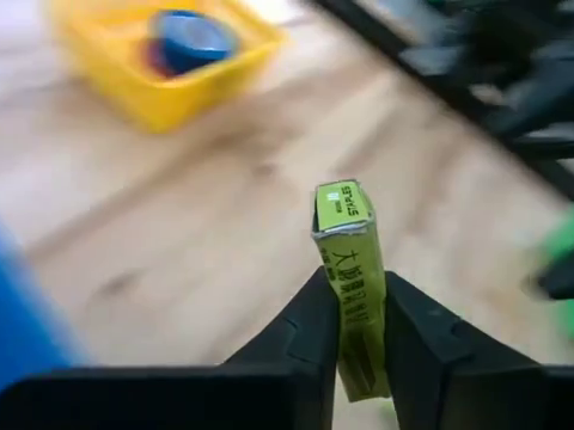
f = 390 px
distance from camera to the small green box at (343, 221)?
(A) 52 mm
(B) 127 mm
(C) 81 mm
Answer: C
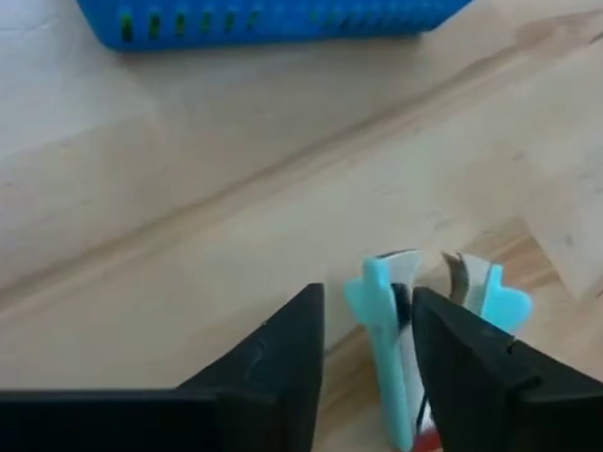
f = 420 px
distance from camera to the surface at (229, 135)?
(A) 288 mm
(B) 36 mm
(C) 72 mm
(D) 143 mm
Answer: D
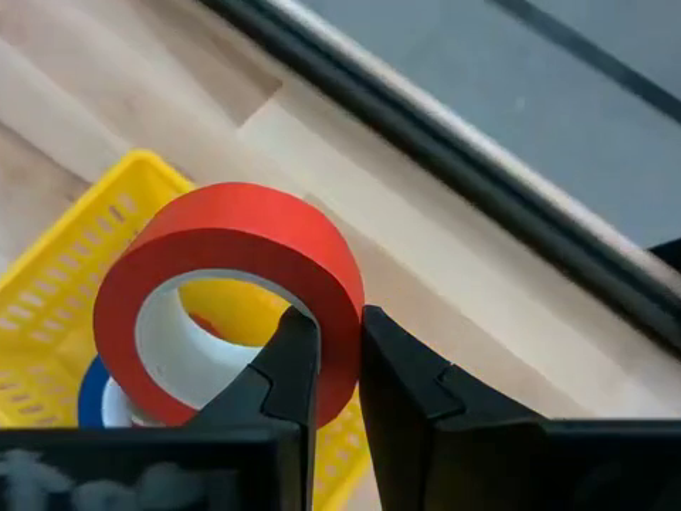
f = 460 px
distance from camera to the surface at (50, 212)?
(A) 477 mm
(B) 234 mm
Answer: B
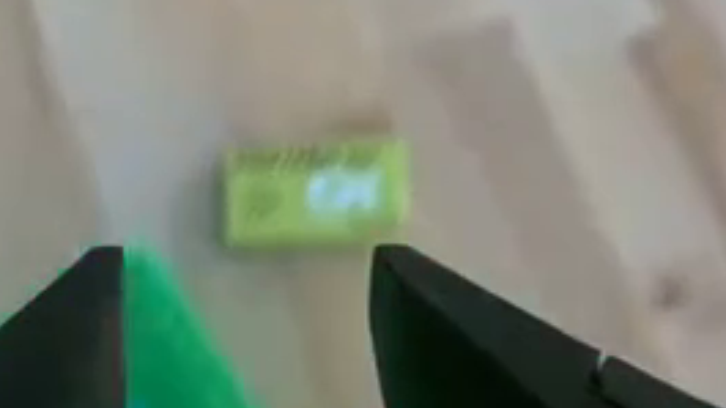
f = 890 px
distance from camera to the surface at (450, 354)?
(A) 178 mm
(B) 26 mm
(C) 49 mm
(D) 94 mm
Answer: D
